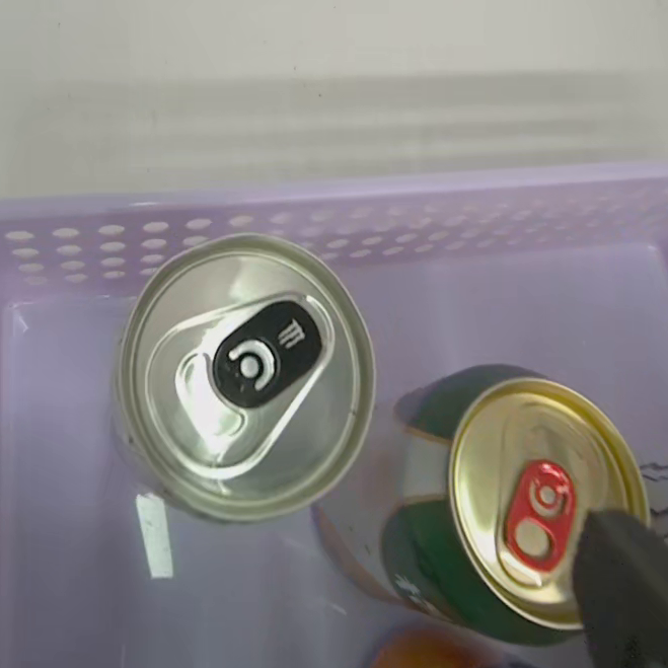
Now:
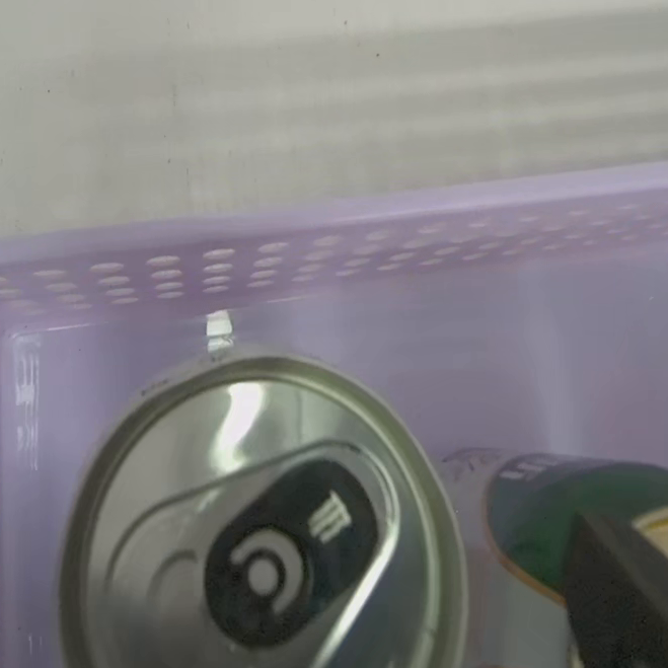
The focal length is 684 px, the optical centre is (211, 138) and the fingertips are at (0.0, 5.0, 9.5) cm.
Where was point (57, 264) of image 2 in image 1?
[76, 222]
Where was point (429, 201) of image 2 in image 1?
[359, 187]
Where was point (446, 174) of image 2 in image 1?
[372, 173]
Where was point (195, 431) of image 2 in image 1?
[205, 282]
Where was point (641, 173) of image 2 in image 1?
[516, 176]
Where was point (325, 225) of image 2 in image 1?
[282, 201]
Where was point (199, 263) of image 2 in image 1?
[181, 233]
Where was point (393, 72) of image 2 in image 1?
[333, 110]
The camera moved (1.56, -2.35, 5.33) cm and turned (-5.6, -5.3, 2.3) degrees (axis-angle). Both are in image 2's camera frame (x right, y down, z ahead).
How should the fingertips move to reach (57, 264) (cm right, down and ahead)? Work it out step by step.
Match in image 1: (76, 222)
Lens distortion: small
Without the rotation = (76, 222) rotated by (5.6, 5.3, -2.3) degrees = (144, 158)
Shift in y = 158 - 264 = -106 px
Pixels from centre = 158 - 138 = 20 px
Depth = (focal length × move down - pixels from centre × move ahead) / shift = (684 × (-2.35) - 20 × 5.33) / (-106) = (-1607.4 - 106.6) / (-106) = -1714 / (-106) = 16.2 cm
Right of the camera ≈ -3.7 cm
Down from the camera ≈ 2.8 cm
Offset = (right, down, depth) - fingertips = (-3.7, 2.8, 16.2) - (0.0, 5.0, 9.5) = (-3.7, -2.2, 6.7) cm
Between the fingers? no
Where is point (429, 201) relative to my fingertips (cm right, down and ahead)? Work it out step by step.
Match in image 1: (359, 187)
Lens distortion: small
Without the rotation = (359, 187) rotated by (5.6, 5.3, -2.3) degrees = (427, 113)
Shift in y = 113 - 201 = -88 px
Pixels from centre = 113 - 138 = -25 px
Depth = (focal length × move down - pixels from centre × move ahead) / shift = (684 × (-2.35) - (-25) × 5.33) / (-88) = (-1607.4 - (-133.25)) / (-88) = -1474.15 / (-88) = 16.8 cm
Right of the camera ≈ 5.3 cm
Down from the camera ≈ 1.4 cm
Offset = (right, down, depth) - fingertips = (5.3, 1.4, 16.8) - (0.0, 5.0, 9.5) = (5.3, -3.6, 7.3) cm
Between the fingers? no
